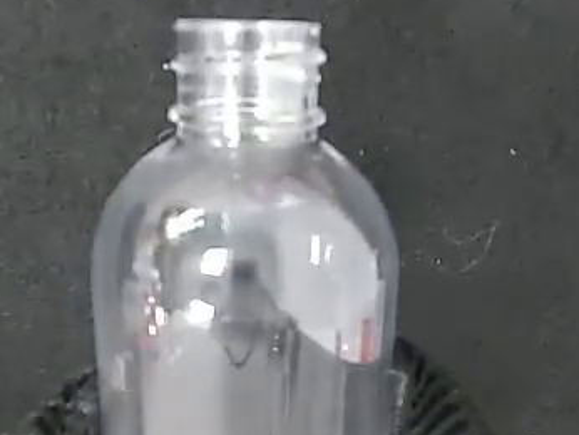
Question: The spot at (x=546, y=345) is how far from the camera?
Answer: about 6.7 inches

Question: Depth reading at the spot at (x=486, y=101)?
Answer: about 6.0 inches

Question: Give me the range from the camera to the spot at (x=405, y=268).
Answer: about 6.3 inches

